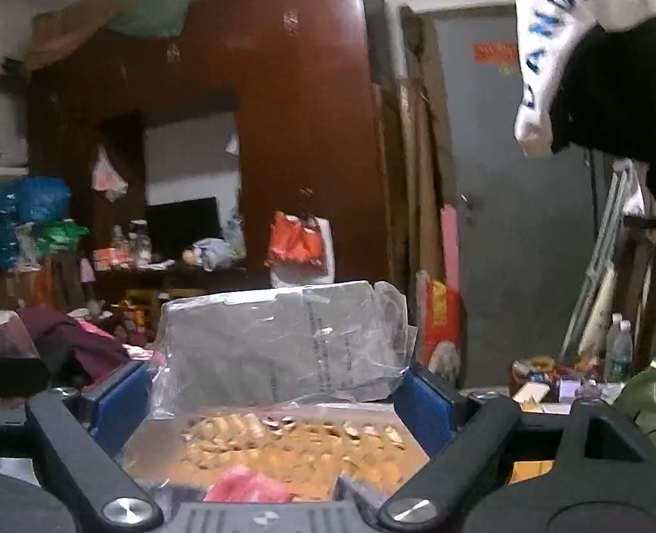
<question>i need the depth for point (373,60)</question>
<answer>About 7.6ft.</answer>
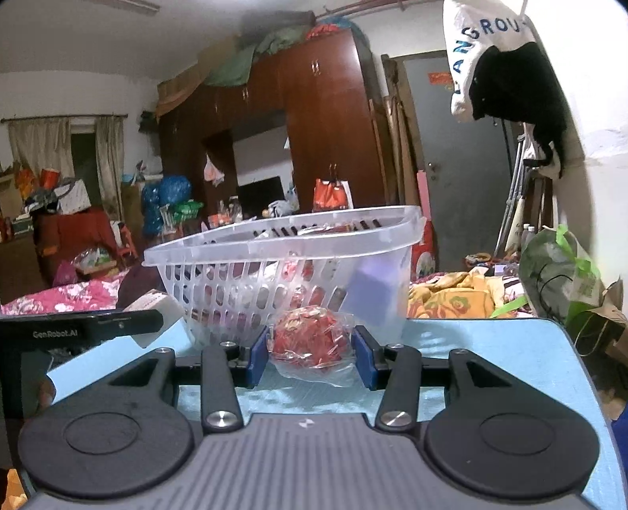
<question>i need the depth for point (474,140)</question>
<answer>About 6.9ft.</answer>
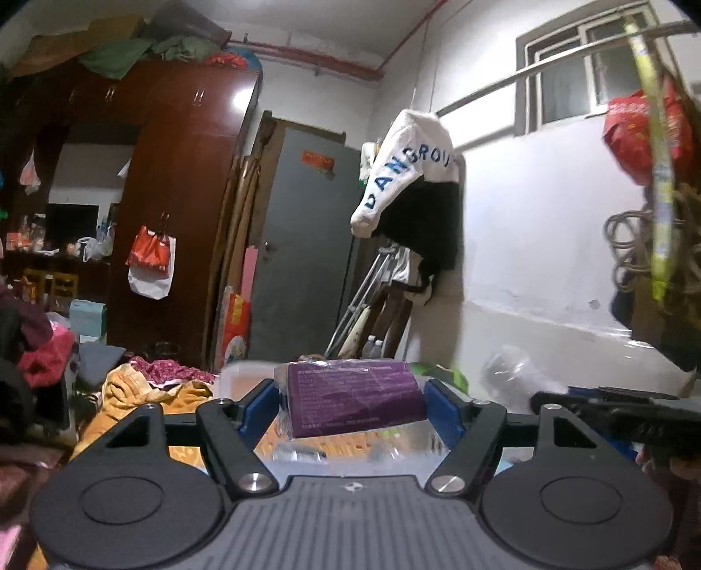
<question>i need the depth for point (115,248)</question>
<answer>About 6.0ft.</answer>
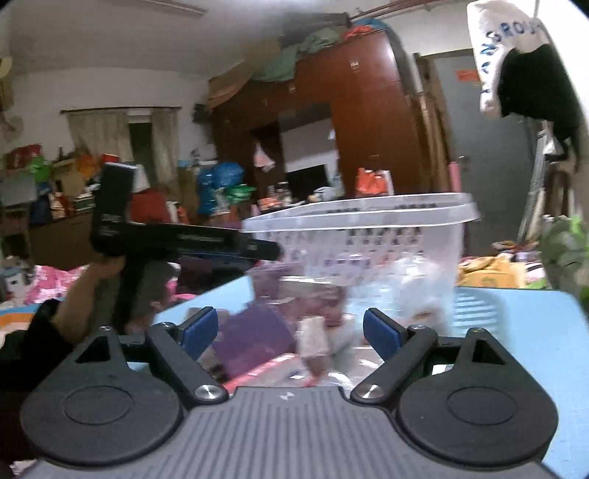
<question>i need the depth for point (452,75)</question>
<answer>About 6.1ft.</answer>
